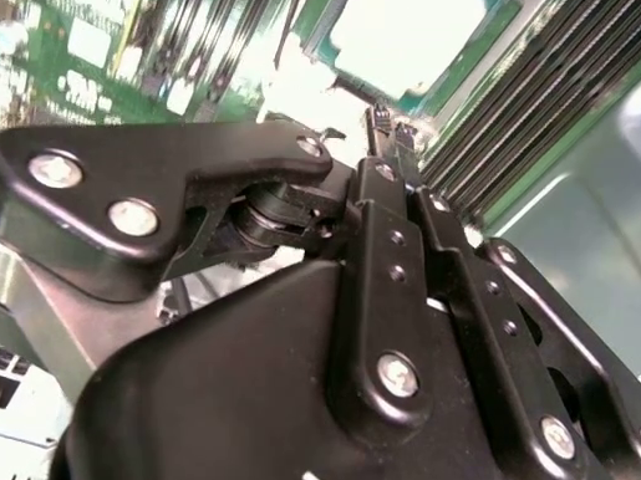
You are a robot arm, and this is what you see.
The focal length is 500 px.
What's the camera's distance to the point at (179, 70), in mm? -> Looks like 186 mm.
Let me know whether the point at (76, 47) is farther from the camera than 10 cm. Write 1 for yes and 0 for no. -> 1
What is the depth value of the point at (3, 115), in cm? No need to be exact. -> I'd say 21 cm.
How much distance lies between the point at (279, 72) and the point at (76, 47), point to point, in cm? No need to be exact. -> Straight line: 8 cm.
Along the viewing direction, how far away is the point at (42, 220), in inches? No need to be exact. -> The camera is 3 in from the point at (42, 220).
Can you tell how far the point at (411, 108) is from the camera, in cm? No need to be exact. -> The depth is 19 cm.
